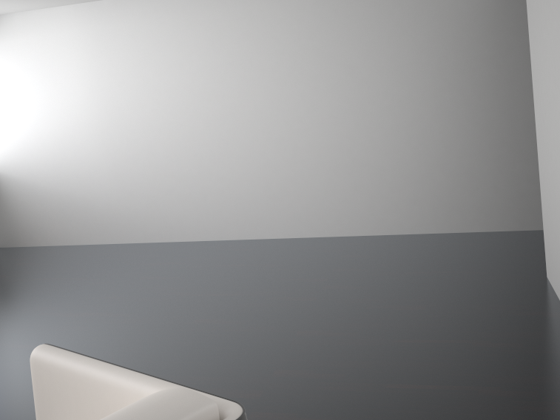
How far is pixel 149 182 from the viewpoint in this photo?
6.58 m

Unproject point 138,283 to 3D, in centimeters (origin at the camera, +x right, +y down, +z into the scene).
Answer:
(-111, 57, 521)

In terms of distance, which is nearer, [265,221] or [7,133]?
[265,221]

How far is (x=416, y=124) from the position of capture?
585 cm

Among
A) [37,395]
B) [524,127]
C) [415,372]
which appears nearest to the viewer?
[37,395]

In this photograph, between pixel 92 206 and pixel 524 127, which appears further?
pixel 92 206

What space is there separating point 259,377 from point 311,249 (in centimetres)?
257

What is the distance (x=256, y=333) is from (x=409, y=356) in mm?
932

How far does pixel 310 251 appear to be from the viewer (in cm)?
576

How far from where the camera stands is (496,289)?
4.32m

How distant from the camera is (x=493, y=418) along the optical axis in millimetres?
2749

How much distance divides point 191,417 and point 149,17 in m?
5.45

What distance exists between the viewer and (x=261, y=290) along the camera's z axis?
4.75 m

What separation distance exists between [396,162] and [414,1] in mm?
1450

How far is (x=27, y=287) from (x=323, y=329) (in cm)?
277

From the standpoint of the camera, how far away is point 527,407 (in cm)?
282

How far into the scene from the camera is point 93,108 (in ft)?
21.6

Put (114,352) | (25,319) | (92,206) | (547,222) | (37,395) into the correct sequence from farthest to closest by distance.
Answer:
(92,206), (25,319), (547,222), (114,352), (37,395)

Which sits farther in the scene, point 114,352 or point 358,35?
point 358,35

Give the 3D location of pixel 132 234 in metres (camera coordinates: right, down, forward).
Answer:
(-1.51, 0.25, 6.74)

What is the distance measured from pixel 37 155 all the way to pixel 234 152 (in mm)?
2195

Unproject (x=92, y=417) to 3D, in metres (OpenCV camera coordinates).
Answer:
(-0.52, 0.57, 1.89)

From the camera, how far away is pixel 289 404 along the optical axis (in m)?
3.02
